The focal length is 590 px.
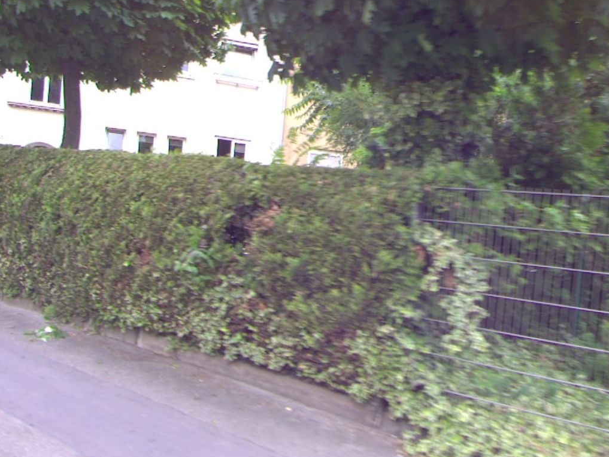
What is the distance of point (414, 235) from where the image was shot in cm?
367

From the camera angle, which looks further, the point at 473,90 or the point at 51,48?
the point at 51,48

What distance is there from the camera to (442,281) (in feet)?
11.8

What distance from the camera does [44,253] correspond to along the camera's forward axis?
590 cm

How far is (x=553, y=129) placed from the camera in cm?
450

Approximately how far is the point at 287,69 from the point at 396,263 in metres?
1.60

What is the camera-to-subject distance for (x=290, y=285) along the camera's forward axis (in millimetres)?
4204

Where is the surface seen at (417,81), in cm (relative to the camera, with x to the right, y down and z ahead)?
(79, -98, 403)

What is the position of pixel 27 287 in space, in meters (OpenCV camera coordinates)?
(-2.75, 0.58, 6.24)

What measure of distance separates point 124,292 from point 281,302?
5.69 ft

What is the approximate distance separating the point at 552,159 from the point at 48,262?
4.64 m

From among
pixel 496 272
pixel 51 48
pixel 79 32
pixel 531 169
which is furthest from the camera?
pixel 51 48

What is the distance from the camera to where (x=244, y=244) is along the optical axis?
5.05 metres

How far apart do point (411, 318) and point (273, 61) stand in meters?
2.01

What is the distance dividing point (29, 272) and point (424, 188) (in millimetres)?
4320

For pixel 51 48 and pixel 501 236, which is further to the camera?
pixel 51 48

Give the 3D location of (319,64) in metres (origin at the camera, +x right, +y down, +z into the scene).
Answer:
(0.11, -1.05, 3.98)

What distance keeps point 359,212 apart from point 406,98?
78 centimetres

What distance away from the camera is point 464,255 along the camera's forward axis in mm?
3551

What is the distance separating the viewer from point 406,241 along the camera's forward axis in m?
3.67

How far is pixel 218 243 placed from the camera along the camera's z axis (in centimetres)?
454

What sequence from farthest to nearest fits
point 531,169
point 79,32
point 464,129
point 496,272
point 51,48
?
point 51,48
point 79,32
point 531,169
point 464,129
point 496,272

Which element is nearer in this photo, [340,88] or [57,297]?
[340,88]
